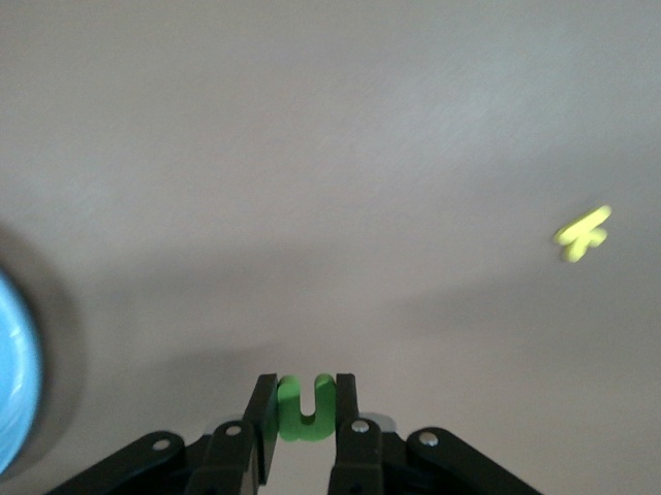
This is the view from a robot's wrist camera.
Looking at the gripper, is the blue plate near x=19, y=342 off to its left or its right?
left

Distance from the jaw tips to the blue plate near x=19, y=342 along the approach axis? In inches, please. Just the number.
3.5

